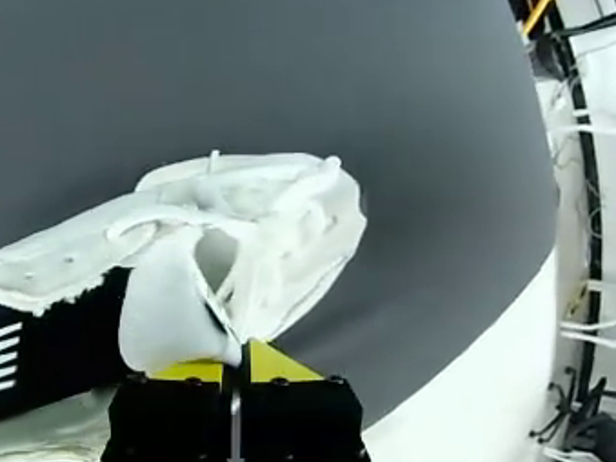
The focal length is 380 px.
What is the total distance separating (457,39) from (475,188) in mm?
148

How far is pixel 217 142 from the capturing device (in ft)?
0.713

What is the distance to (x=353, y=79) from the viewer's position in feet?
0.873

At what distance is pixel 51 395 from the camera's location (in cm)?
14.4

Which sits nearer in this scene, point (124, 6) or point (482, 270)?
point (124, 6)

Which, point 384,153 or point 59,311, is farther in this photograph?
point 384,153

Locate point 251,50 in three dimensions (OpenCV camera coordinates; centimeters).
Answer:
(-3.3, -11.5, 22.4)

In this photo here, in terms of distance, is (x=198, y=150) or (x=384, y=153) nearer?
(x=198, y=150)

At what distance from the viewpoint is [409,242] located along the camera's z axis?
30.3cm

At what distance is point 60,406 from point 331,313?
183mm

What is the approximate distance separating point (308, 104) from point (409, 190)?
0.357 ft

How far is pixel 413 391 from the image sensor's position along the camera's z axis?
327 millimetres

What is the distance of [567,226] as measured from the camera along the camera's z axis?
2201mm

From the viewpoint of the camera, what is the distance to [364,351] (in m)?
0.288

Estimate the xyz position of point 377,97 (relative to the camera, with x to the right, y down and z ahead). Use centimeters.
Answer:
(5.5, -10.0, 27.8)

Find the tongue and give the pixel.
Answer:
(168, 311)

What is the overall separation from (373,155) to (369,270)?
8.4 centimetres

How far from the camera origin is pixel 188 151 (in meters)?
0.209
